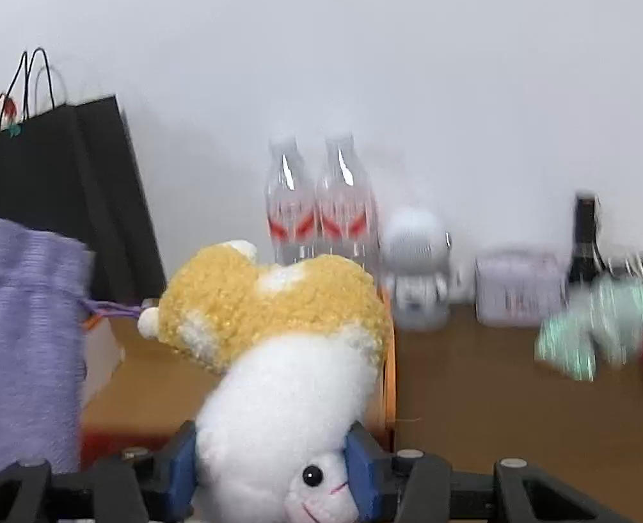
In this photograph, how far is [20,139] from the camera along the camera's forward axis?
0.499 m

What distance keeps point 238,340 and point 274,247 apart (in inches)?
16.74

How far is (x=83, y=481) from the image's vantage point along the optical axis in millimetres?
79

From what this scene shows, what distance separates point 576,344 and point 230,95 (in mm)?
475

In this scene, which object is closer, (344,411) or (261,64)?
(344,411)

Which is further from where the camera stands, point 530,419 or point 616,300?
point 616,300

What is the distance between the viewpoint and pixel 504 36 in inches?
19.01

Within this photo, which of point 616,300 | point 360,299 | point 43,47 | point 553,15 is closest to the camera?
point 360,299

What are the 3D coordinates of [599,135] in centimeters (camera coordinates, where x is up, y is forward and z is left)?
(16.2, 49.8, -34.0)

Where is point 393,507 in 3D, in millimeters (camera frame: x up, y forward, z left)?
(-51, 90, -16)

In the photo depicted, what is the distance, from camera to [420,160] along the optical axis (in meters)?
0.550

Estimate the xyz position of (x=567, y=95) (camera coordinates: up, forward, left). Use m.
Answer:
(0.204, 0.491, -0.294)

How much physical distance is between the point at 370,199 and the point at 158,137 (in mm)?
286

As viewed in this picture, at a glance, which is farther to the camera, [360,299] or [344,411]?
[360,299]

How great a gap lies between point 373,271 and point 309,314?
41.7cm

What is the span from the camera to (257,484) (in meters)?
0.110

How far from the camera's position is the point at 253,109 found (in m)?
0.560

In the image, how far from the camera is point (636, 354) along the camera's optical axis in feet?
1.299

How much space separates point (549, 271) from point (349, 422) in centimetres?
44.7

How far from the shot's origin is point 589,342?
1.337 ft

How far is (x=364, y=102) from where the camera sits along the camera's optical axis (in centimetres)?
53.8

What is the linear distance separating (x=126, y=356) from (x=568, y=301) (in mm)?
526

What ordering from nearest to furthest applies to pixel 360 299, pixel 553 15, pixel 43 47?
pixel 360 299 < pixel 553 15 < pixel 43 47
